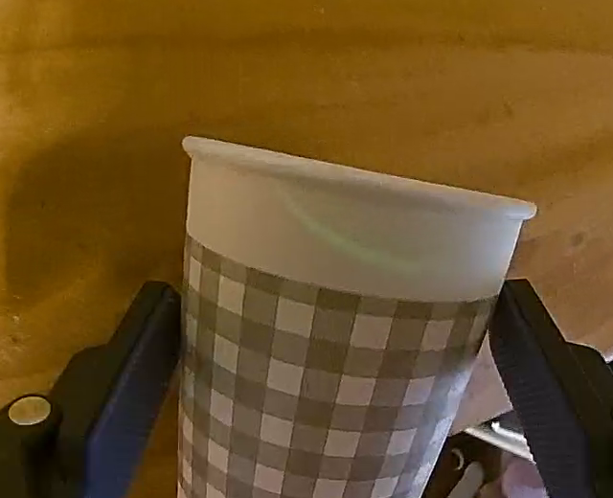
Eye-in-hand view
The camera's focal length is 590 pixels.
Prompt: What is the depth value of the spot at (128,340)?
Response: By my estimate, the spot at (128,340) is 95mm from the camera.

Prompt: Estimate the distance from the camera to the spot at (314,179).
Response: Measured from the camera, the spot at (314,179) is 82mm away.

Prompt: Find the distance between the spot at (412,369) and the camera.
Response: In this image, the depth of the spot at (412,369) is roughly 93mm.

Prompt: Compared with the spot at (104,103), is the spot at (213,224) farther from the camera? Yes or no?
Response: No.

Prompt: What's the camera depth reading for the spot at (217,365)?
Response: Relative to the camera, the spot at (217,365) sits at a depth of 99mm.

